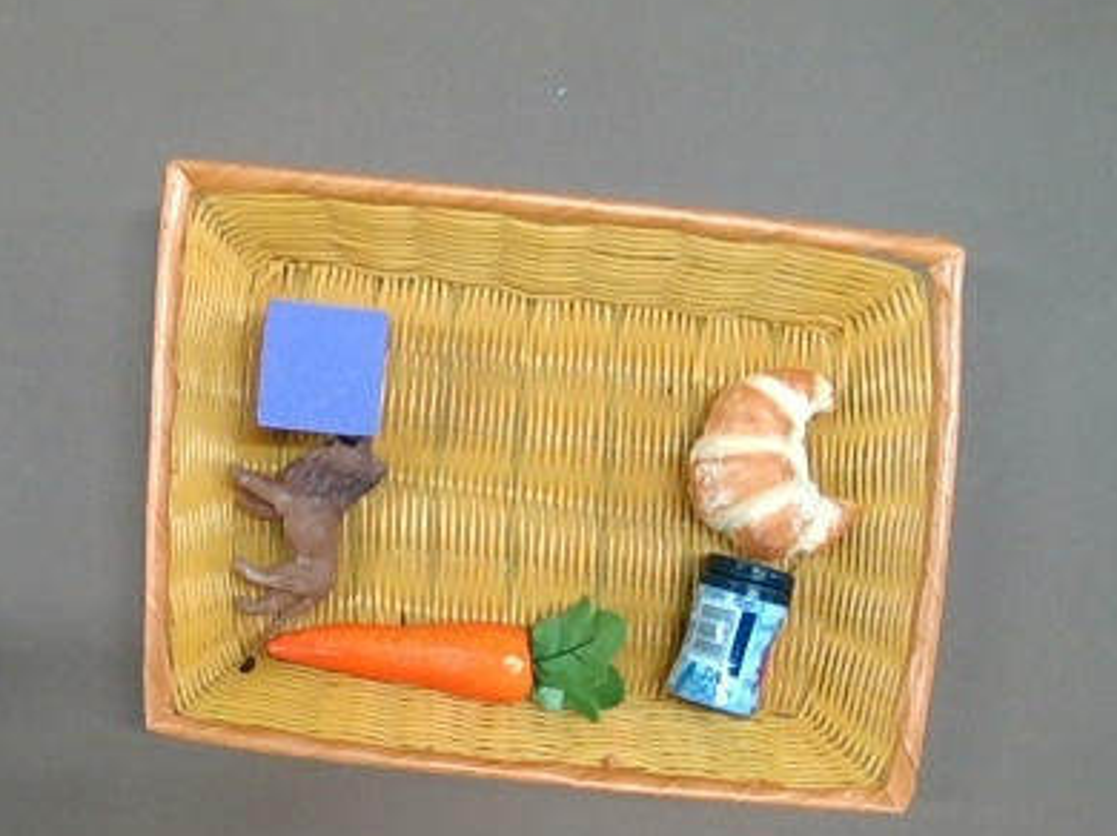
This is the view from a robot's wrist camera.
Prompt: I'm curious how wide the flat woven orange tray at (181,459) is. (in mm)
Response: 396

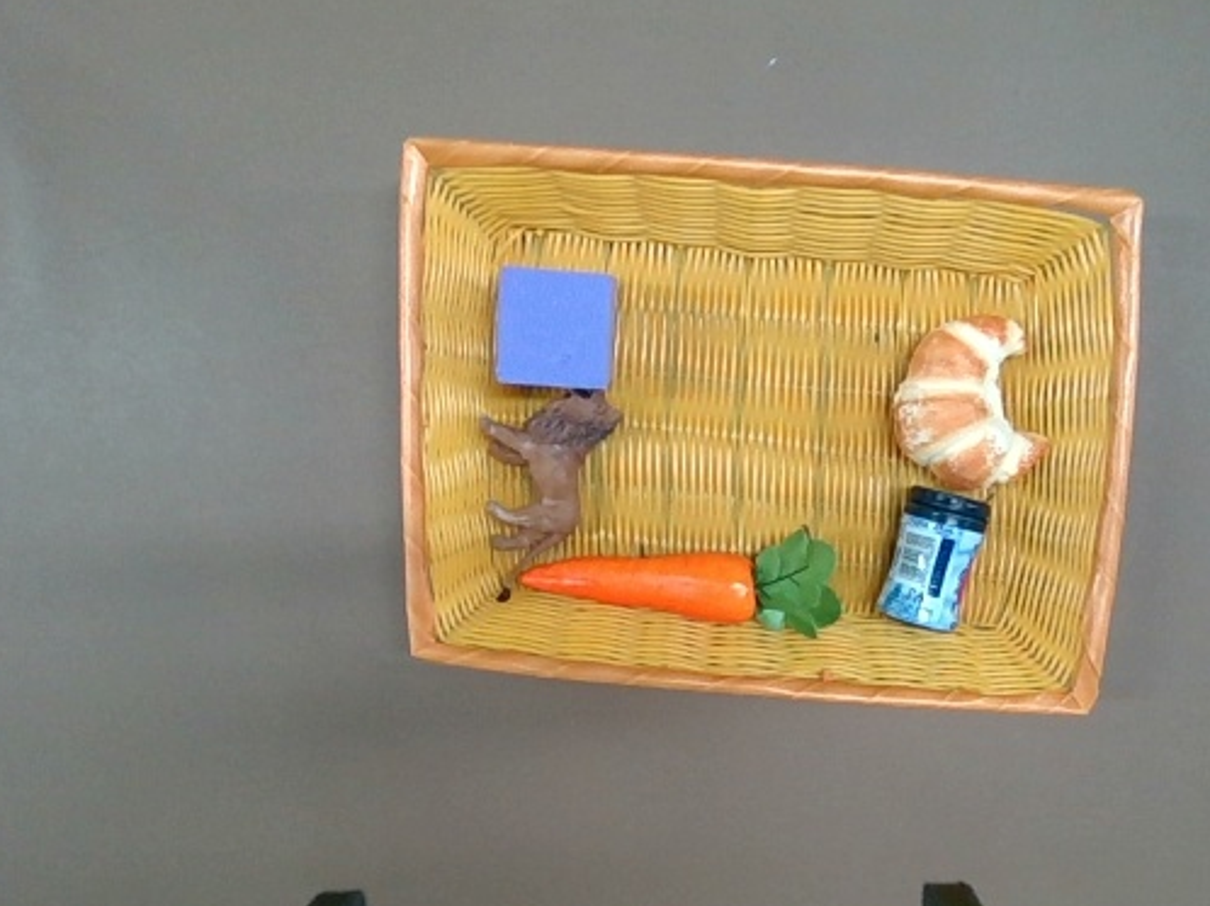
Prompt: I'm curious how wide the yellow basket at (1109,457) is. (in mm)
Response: 393

